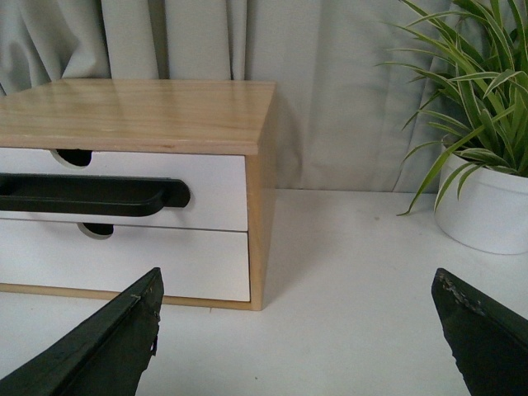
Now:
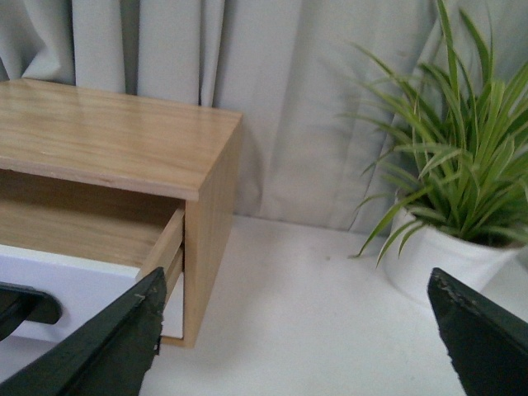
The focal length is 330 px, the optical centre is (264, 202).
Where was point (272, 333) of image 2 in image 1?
[335, 291]
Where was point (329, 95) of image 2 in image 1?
[361, 50]
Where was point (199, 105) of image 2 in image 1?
[232, 79]
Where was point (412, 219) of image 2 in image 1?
[465, 163]
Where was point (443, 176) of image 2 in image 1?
[493, 115]
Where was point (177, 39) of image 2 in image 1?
[204, 15]
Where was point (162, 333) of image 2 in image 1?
[230, 298]
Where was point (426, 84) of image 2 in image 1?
[463, 23]
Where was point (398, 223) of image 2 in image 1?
[448, 170]
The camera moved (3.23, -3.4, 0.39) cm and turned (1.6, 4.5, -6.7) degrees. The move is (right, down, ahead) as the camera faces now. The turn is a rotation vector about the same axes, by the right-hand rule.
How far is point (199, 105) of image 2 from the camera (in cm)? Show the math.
Same point in image 1: (232, 79)
Lens distortion: small
With the camera's turn undone = (232, 79) rotated by (-1.6, -4.5, 6.7) degrees = (220, 84)
Parallax in x = 220 − 199 = 21 px
Pixels from centre = 220 − 264 = -44 px
Depth = (focal length × move right − pixels from centre × move ahead) / parallax = (330 × 3.23 − (-44) × 0.39) / 21 = (1065.9 − (-17.16)) / 21 = 1083.06 / 21 = 51.6 cm
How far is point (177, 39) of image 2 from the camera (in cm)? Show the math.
Same point in image 1: (204, 15)
Lens distortion: small
With the camera's turn undone = (204, 15) rotated by (-1.6, -4.5, 6.7) degrees = (200, 17)
Parallax in x = 200 − 177 = 23 px
Pixels from centre = 200 − 264 = -64 px
Depth = (focal length × move right − pixels from centre × move ahead) / parallax = (330 × 3.23 − (-64) × 0.39) / 23 = (1065.9 − (-24.96)) / 23 = 1090.86 / 23 = 47.4 cm
